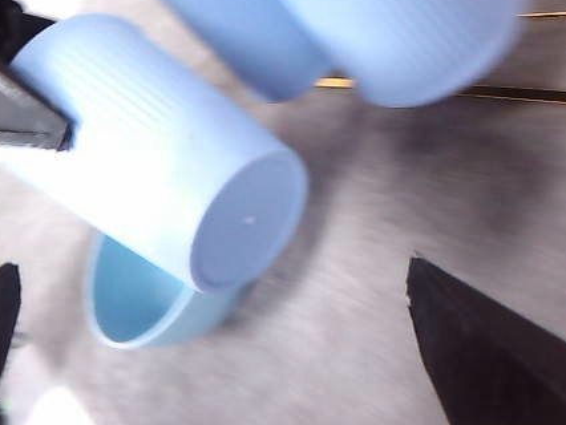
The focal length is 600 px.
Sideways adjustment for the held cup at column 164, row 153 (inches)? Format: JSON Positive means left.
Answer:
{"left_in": 0.7}
